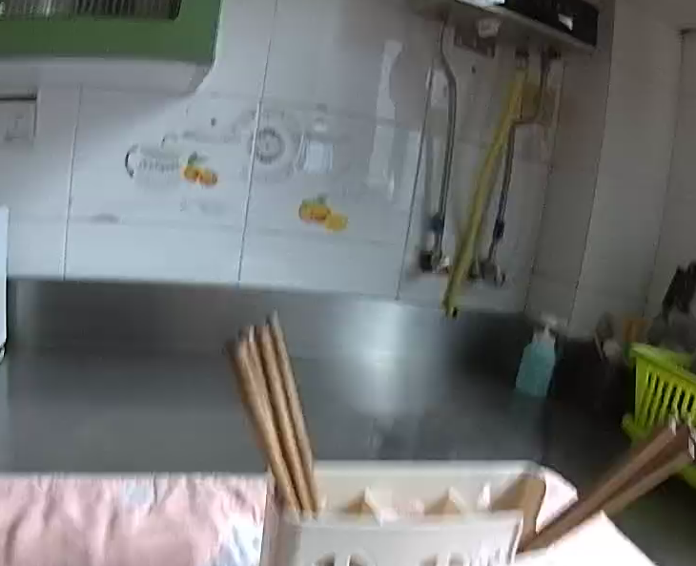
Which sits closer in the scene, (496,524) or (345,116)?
(496,524)

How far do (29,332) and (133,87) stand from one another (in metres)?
0.483

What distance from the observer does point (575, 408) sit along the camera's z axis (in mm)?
1108

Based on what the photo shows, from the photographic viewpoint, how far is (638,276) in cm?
122.9

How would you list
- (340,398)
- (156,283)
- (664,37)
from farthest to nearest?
1. (664,37)
2. (156,283)
3. (340,398)

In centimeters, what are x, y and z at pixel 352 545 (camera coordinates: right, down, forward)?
(0.4, 14.0, 29.5)

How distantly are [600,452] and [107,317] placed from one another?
0.901m

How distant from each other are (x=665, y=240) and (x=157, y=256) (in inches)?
42.65

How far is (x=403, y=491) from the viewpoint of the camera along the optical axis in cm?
36.7

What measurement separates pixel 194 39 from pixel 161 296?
0.508 metres

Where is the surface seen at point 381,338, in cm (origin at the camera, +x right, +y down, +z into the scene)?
(7.0, 11.3, 121.1)

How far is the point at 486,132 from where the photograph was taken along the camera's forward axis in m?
1.210

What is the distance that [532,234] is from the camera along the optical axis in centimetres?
128.4

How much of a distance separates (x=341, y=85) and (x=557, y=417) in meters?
0.741

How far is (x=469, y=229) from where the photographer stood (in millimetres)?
1223

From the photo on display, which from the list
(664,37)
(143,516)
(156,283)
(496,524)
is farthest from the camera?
(664,37)

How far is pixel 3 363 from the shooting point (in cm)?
84.5

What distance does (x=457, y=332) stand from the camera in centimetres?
126.6

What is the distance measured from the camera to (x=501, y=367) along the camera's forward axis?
1.307 m

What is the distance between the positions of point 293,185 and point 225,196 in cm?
13.0

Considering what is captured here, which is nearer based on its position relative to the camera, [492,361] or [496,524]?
[496,524]

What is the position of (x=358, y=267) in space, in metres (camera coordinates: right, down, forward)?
(0.022, -0.031, 1.189)

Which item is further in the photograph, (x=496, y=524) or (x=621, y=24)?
(x=621, y=24)
